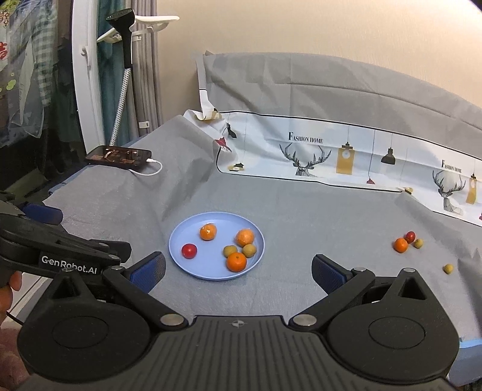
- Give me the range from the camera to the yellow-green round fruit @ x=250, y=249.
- About 45.5 centimeters.
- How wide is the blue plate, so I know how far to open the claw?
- About 20.1 centimeters.
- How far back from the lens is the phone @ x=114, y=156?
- About 46.3 centimeters.
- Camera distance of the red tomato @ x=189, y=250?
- About 44.2 centimeters.
